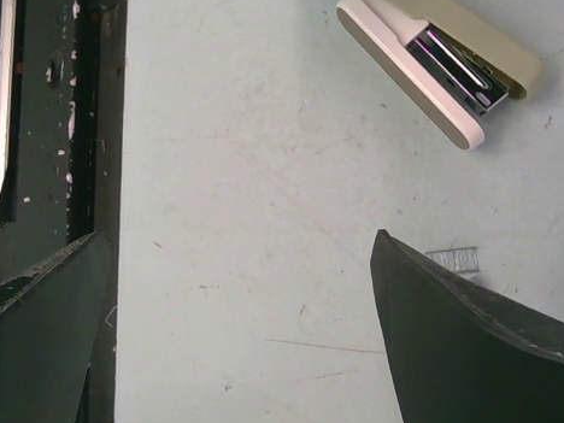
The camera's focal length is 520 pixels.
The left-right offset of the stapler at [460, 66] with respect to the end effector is 11.2 centimeters right.
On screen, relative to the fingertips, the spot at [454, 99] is higher.
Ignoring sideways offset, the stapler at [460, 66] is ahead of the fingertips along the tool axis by 13.0 centimeters.
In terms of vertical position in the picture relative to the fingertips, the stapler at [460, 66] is further up.
